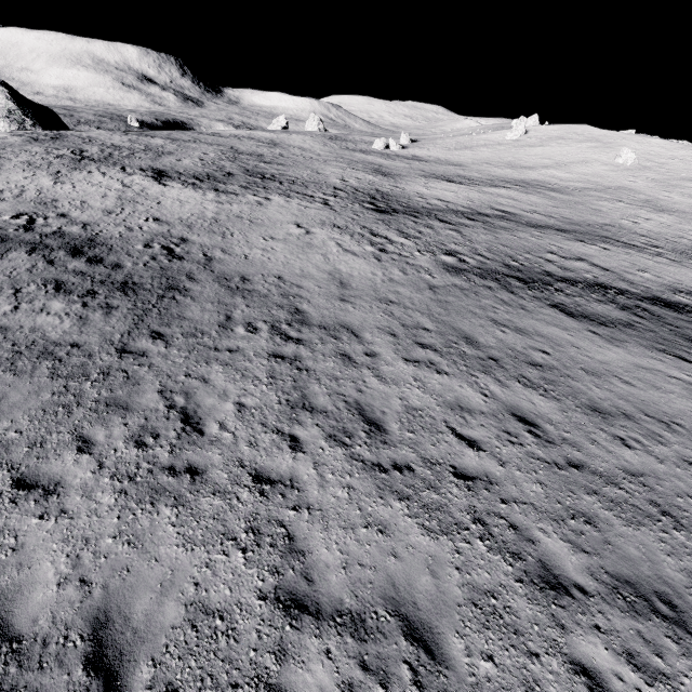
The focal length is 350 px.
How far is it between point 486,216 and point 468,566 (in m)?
31.4

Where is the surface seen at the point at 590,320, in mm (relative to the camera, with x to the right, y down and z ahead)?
(10435, -1083, 14742)

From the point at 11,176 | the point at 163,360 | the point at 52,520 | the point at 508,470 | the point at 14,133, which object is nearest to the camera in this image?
the point at 52,520

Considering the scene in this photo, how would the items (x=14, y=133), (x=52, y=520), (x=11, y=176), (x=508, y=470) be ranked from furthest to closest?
(x=14, y=133) > (x=11, y=176) > (x=508, y=470) > (x=52, y=520)

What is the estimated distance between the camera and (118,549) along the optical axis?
5410 mm

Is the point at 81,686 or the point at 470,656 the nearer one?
the point at 81,686

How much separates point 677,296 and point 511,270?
8803mm

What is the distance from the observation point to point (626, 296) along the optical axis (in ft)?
58.1

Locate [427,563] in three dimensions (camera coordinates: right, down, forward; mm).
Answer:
(1358, 3623, 5754)

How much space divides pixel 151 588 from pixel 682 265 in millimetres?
34201

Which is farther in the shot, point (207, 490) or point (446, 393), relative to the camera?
point (446, 393)

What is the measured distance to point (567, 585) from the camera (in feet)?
18.7

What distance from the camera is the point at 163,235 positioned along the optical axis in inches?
694

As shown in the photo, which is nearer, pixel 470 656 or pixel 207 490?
pixel 470 656

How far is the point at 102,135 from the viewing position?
4666cm

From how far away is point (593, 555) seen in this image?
6.20 meters

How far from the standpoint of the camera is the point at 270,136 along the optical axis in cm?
7175

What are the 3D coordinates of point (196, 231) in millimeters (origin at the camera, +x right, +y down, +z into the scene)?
(-8054, -6135, 18609)

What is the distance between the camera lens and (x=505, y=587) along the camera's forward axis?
18.3 feet

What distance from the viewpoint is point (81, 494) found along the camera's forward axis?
6066mm

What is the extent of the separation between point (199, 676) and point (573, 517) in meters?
6.80

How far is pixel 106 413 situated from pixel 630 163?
79.8 metres

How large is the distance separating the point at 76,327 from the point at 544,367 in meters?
14.5
